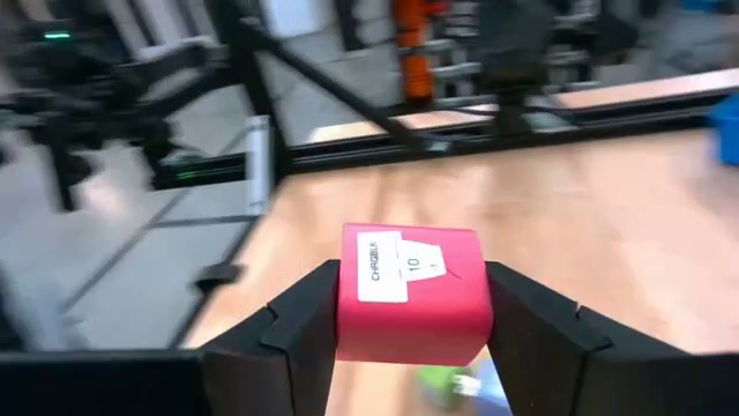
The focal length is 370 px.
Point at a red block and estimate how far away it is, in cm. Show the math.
Pixel: (411, 294)
Edges: (412, 363), (420, 227)
Span in the image = sqrt((420 - 412)^2 + (363 - 227)^2) = 136 px
True span ≈ 3.7 cm
Distance from the camera = focal length * true span / span in the image = 370 * 3.7 / 136 = 10.1 cm
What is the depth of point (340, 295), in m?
0.091
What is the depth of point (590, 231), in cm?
37.5
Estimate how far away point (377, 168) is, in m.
0.579
